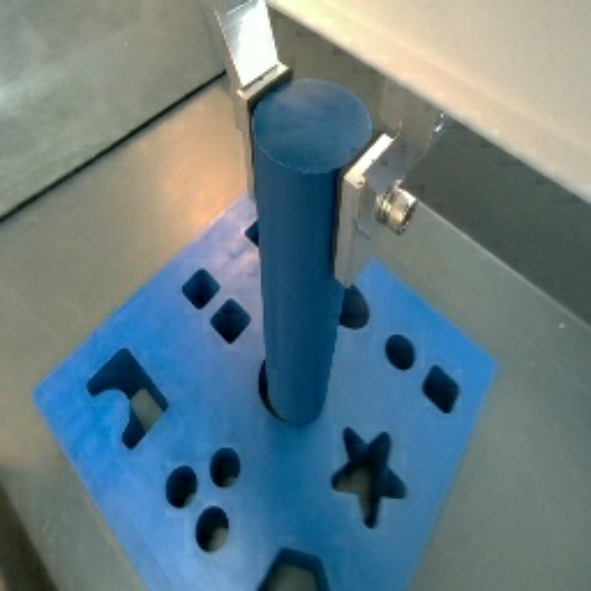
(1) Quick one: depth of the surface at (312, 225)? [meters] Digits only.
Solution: 0.115
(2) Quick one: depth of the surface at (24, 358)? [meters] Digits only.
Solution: 0.296
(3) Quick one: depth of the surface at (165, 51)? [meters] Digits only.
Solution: 0.447
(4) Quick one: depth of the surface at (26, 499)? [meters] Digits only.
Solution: 0.250
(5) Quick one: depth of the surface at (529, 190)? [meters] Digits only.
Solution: 0.327
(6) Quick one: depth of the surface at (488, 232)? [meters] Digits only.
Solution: 0.371
